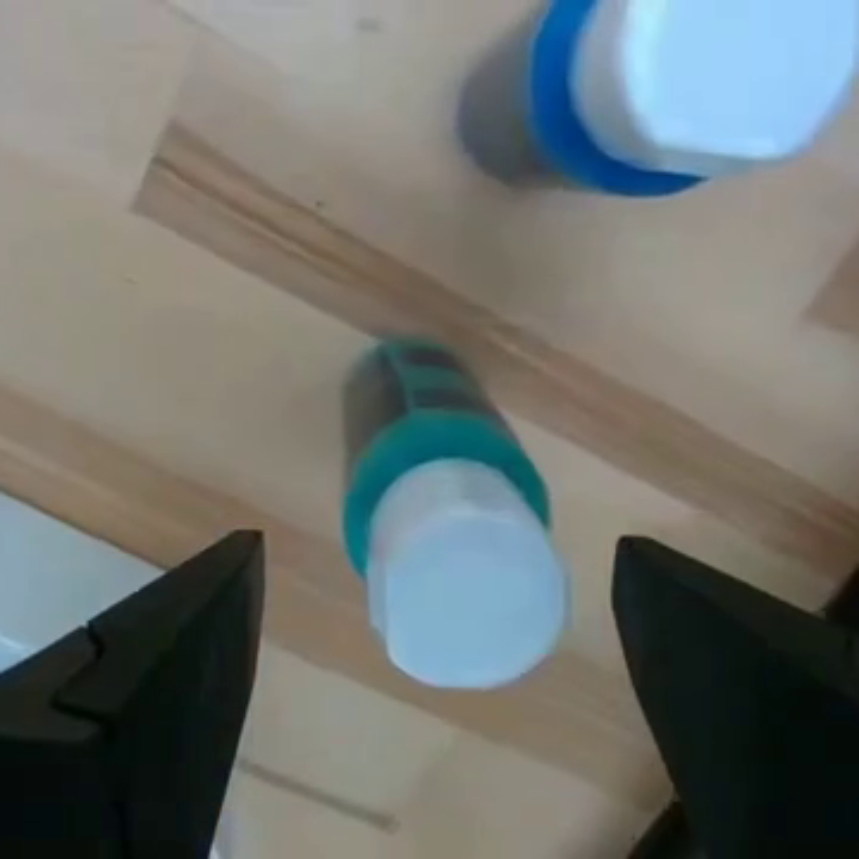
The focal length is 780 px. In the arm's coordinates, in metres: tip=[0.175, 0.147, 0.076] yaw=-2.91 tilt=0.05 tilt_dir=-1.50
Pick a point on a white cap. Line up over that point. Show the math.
White cap: at (466, 569)
Where the gripper would land: (444, 565)
Error right in the picture: about 0.003 m
Error up in the picture: about 0.003 m
Picture right, in the arm's axes = (cos(yaw), sin(yaw)) = (cos(-2.91), sin(-2.91)) = (-0.973, -0.230)
Picture up, in the arm's axes = (-sin(yaw), cos(yaw)) = (0.230, -0.973)
Move = error right * picture right + error up * picture up = 0.003 * (-0.973, -0.230) + 0.003 * (0.230, -0.973) = (-0.002, -0.004) m
New position = tip + move = (0.175, 0.147) + (-0.002, -0.004) = (0.173, 0.143) m
Distance to move = sqrt((-0.002)^2 + (-0.004)^2) = 0.004 m
Lined up already (within 0.02 m)? 0.004 < 0.02, so yes
